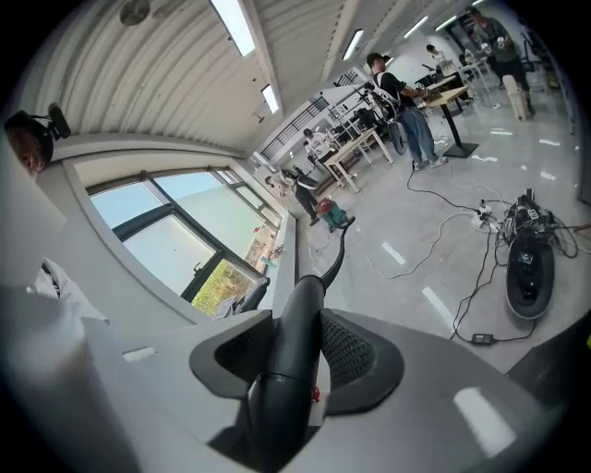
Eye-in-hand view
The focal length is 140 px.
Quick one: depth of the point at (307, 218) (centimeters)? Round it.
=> Along the camera's viewing axis, the point at (307, 218) is 360 cm out.
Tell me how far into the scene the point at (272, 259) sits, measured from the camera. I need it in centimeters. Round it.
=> The point at (272, 259) sits 210 cm from the camera.
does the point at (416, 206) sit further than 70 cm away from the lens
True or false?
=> true
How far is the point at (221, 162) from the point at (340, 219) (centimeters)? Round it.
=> distance from the point at (221, 162) to the point at (340, 219) is roughly 307 cm
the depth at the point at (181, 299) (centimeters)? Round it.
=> The point at (181, 299) is at a depth of 69 cm.
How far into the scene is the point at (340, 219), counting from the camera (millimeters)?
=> The distance from the camera to the point at (340, 219) is 2055 mm.
